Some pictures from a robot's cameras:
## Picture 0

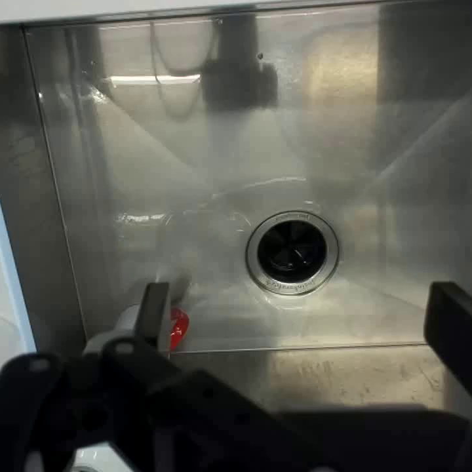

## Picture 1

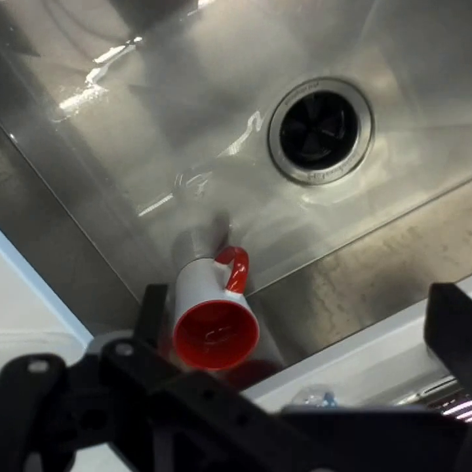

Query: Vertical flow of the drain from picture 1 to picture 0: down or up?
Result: down
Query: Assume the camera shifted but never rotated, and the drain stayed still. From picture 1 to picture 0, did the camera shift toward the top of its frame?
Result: yes
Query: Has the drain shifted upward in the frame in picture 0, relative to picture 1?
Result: no
